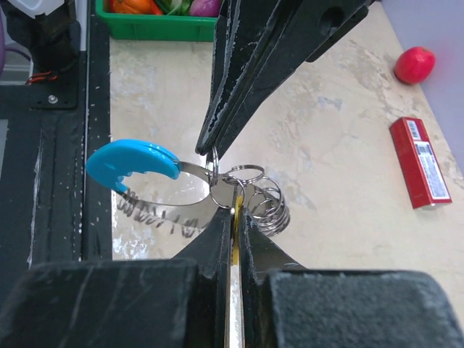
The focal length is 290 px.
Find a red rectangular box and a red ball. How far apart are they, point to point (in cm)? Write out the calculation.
Red rectangular box: at (420, 162), depth ≈ 54.2 cm
Red ball: at (415, 64), depth ≈ 62.9 cm
Offset across the image ≈ 22.8 cm
Depth offset = 62.9 - 54.2 = 8.7 cm
Total distance = √(offset across the image² + depth offset²) = √(22.8² + 8.7²) = 24.4 cm
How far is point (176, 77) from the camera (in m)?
0.552
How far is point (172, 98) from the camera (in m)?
0.533
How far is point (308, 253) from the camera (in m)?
0.473
